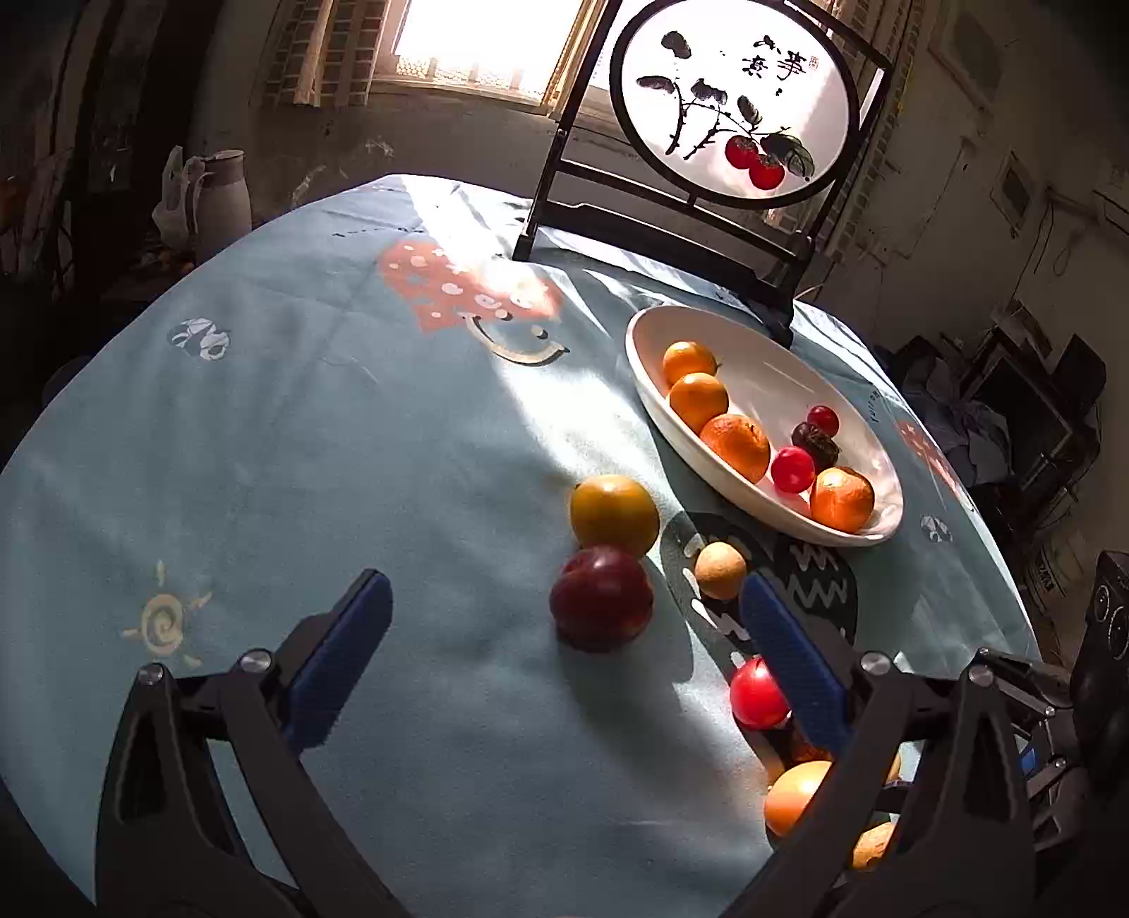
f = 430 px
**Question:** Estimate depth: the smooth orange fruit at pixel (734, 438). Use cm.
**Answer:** 22.5 cm, roughly.

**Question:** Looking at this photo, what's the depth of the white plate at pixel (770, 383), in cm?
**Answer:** Close to 37.3 cm.

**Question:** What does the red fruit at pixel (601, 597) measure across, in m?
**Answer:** Approximately 0.037 m.

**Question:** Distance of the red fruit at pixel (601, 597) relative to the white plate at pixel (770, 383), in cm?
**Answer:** roughly 31.2 cm

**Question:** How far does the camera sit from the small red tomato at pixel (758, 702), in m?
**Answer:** Approximately 0.138 m.

